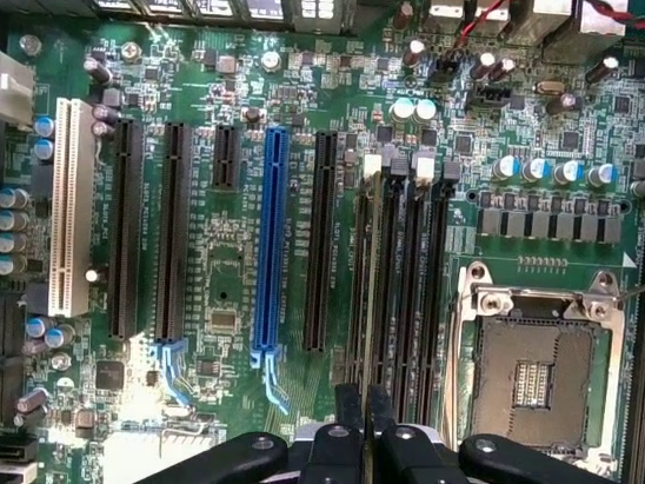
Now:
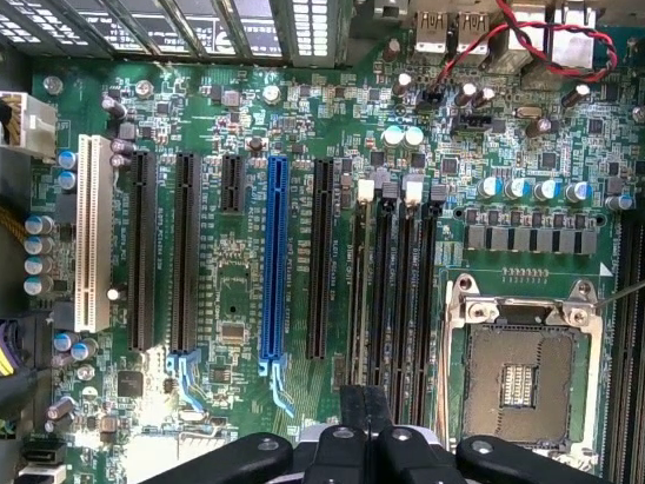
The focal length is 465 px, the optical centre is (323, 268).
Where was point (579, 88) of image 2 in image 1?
[607, 61]
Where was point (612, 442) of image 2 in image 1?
[633, 447]
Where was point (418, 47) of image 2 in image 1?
[433, 11]
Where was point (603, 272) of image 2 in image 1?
[626, 263]
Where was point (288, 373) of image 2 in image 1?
[283, 367]
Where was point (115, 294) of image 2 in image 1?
[94, 276]
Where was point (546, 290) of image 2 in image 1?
[565, 281]
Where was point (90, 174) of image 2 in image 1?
[68, 142]
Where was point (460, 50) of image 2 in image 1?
[479, 13]
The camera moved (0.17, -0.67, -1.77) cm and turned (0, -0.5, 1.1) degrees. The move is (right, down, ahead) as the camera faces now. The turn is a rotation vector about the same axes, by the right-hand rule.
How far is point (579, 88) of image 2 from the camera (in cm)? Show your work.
Match in image 1: (607, 61)
Lens distortion: small
Without the rotation = (607, 61) rotated by (0, 0.5, -1.1) degrees = (609, 54)
Parallax in y = 54 - 88 = -34 px
Pixels from centre = 54 - 268 = -214 px
Depth = (focal length * move down - pixels from centre * move ahead) / parallax = (465 * (-0.67) - (-214) * (-1.77)) / (-34) = (-311.55 - 378.78) / (-34) = -690.33 / (-34) = 20.3 cm
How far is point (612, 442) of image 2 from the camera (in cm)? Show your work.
Match in image 1: (633, 447)
Lens distortion: small
Without the rotation = (633, 447) rotated by (0, 0.5, -1.1) degrees = (642, 442)
Parallax in x = 642 - 612 = 30 px
Pixels from centre = 642 - 323 = 319 px
Depth = (focal length * move right - pixels from centre * move ahead) / parallax = (465 * 0.17 - 319 * (-1.77)) / 30 = (79.05 - (-564.63)) / 30 = 643.68 / 30 = 21.5 cm
